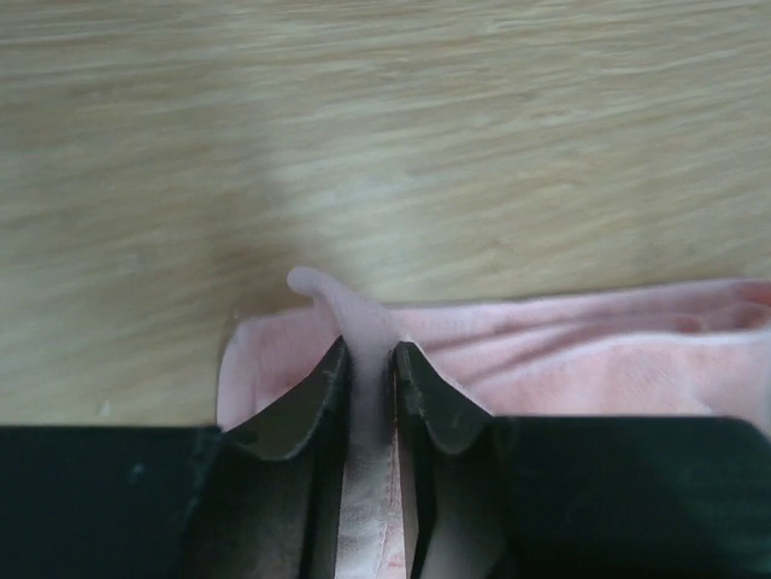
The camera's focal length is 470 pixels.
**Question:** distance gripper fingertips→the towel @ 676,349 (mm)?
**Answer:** About 196 mm.

